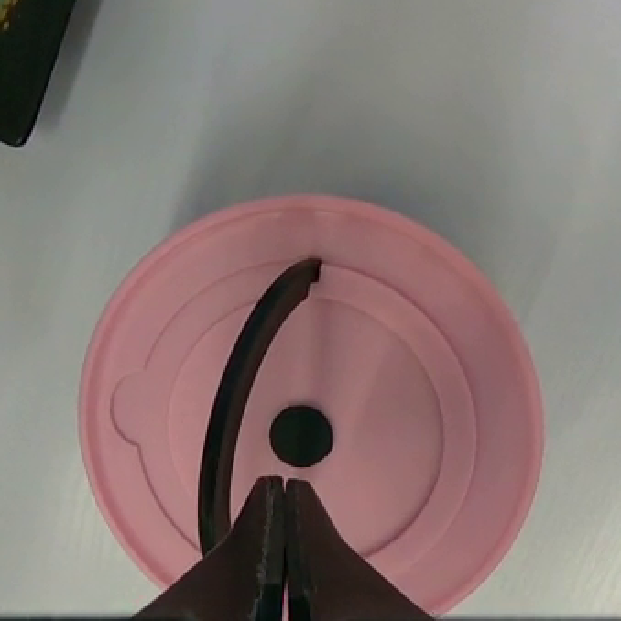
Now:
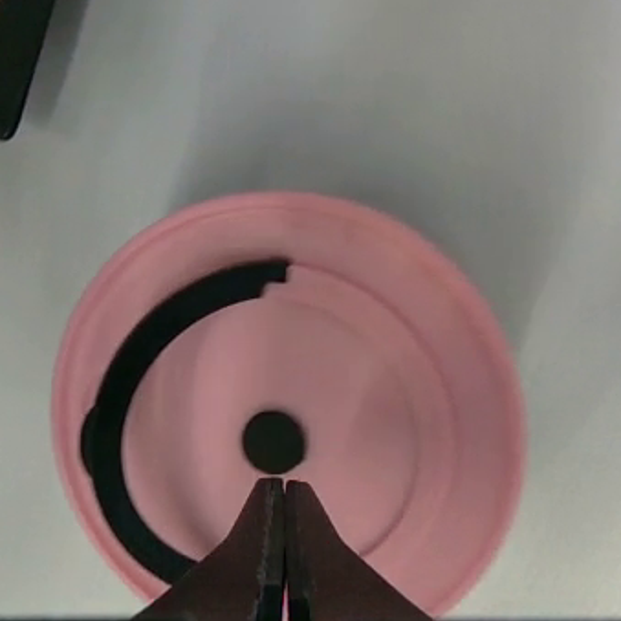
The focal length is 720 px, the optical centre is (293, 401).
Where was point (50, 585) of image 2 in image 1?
[47, 593]
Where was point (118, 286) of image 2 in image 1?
[148, 286]
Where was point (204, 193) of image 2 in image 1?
[211, 201]
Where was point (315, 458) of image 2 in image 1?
[342, 452]
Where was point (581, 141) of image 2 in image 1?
[573, 155]
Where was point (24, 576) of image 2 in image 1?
[21, 585]
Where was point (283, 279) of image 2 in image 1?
[314, 278]
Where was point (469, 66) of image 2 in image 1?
[469, 84]
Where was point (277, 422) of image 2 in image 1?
[305, 416]
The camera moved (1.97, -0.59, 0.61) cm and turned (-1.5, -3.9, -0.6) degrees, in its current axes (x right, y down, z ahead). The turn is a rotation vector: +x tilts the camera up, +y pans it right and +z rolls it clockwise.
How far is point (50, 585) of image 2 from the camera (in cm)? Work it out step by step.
Match in image 1: (47, 593)
Lens distortion: small
Without the rotation = (47, 593) rotated by (1.5, 3.9, 0.6) degrees = (100, 567)
Shift in x = 100 − 50 = 50 px
Pixels from centre = 100 − 293 = -193 px
Depth = (focal length × move right − pixels from centre × move ahead) ÷ shift = (720 × 1.97 − (-193) × 0.61) ÷ 50 = (1418.4 − (-117.73)) ÷ 50 = 1536.13 ÷ 50 = 30.7 cm
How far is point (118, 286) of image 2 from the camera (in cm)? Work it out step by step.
Match in image 1: (148, 286)
Lens distortion: small
Without the rotation = (148, 286) rotated by (1.5, 3.9, 0.6) degrees = (199, 267)
Shift in x = 199 − 118 = 81 px
Pixels from centre = 199 − 293 = -94 px
Depth = (focal length × move right − pixels from centre × move ahead) ÷ shift = (720 × 1.97 − (-94) × 0.61) ÷ 81 = (1418.4 − (-57.34)) ÷ 81 = 1475.74 ÷ 81 = 18.2 cm
